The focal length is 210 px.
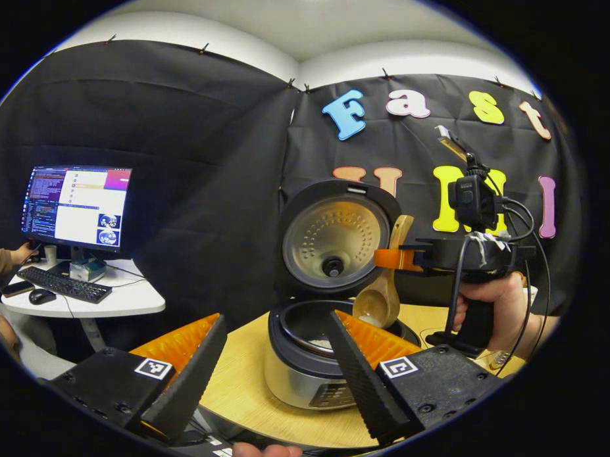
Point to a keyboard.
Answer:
[62, 287]

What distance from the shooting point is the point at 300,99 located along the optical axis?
1098mm

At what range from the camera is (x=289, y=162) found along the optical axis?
3.463 feet

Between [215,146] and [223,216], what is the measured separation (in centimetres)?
36.0

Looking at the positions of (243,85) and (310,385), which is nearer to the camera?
(310,385)

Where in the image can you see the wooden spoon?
(385, 289)

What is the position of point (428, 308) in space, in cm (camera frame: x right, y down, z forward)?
(49.9, 35.0, 66.6)

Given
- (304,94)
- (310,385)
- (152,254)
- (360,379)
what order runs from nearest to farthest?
(360,379), (310,385), (152,254), (304,94)

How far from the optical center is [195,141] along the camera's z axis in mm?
720

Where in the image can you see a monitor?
[76,206]

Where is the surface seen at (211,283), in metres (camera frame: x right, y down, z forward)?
(-0.419, 0.285, 0.850)

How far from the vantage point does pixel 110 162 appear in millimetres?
471

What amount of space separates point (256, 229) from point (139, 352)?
949mm

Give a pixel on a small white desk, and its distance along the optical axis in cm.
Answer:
(125, 302), 32.9 cm

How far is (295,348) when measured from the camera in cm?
20.8

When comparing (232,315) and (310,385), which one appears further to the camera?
(232,315)

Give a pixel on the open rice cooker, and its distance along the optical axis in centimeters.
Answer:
(316,358), 19.7 centimeters

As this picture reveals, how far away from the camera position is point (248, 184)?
953mm

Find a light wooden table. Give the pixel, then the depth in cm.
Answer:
(243, 384), 24.1 cm

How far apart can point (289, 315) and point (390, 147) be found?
2.798ft

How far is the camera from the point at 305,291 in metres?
0.364

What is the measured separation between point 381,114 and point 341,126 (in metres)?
0.231

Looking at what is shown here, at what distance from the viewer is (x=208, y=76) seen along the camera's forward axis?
649 millimetres
